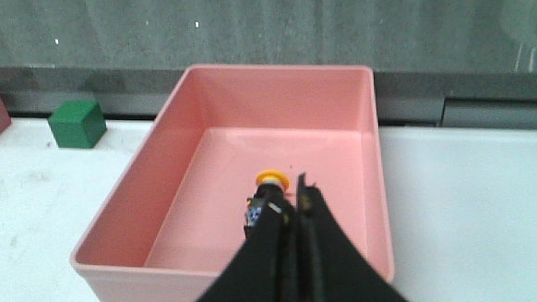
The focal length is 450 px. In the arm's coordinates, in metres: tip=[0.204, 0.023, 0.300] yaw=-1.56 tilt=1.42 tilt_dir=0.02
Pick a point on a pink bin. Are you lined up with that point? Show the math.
Pink bin: pixel (166, 231)
Spot straight below the gripper: below the image
Offset right in the image ≈ -0.153 m
Offset up in the image ≈ 0.273 m
Image right, in the arm's axes = (cos(yaw), sin(yaw)) = (cos(-1.56), sin(-1.56)) = (0.011, -1.000)
Image up, in the arm's axes = (-sin(yaw), cos(yaw)) = (1.000, 0.011)
Move = offset right × image right + offset up × image up = -0.153 × (0.011, -1.000) + 0.273 × (1.000, 0.011) = (0.271, 0.156) m
Goal = tip + move = (0.204, 0.023) + (0.271, 0.156) = (0.475, 0.179) m
Distance to move = √(0.271² + 0.156²) = 0.313 m
Lined up (within 0.02 m)? 0.313 ≥ 0.02, so no
